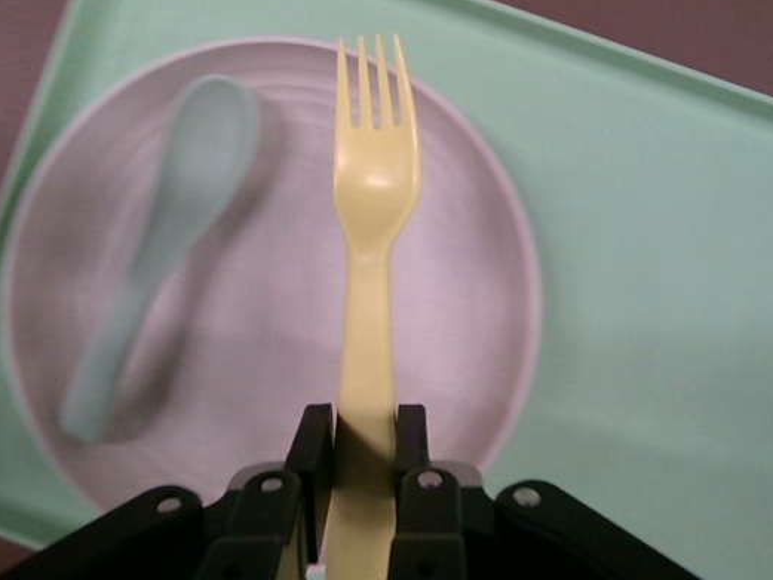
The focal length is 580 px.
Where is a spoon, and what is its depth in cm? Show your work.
Position in the image: (209, 150)
Opposite edges: (97, 441), (233, 81)
Size in pixels = √((233 − 97)² + (441 − 81)²) = 385 px
Actual size ≈ 14.3 cm
Depth = focal length × actual size / size in pixels = 580 × 14.3 / 385 = 21.5 cm
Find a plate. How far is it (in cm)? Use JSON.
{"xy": [236, 349], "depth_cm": 23.1}
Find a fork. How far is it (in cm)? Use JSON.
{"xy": [377, 171], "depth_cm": 16.9}
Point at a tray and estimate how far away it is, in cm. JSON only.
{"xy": [701, 208], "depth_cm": 23.2}
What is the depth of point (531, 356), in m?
0.206
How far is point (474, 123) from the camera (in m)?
0.236
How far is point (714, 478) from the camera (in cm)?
22.8
